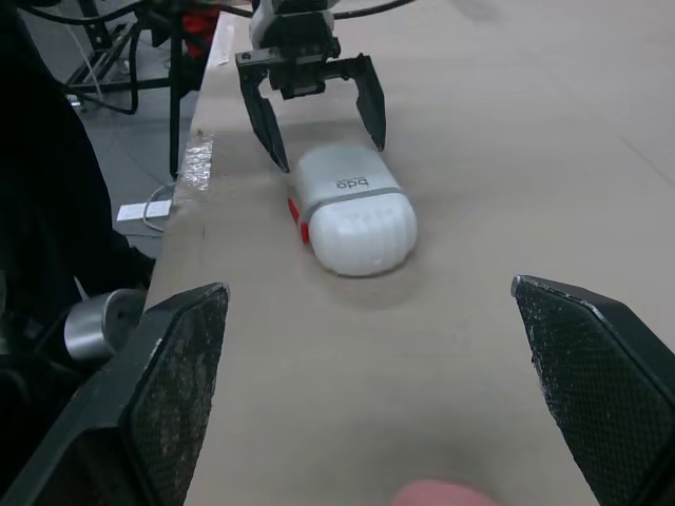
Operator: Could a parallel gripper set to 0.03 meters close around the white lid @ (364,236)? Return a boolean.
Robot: False
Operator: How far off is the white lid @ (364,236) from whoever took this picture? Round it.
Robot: As far as I can tell, the white lid @ (364,236) is 0.23 meters from the camera.
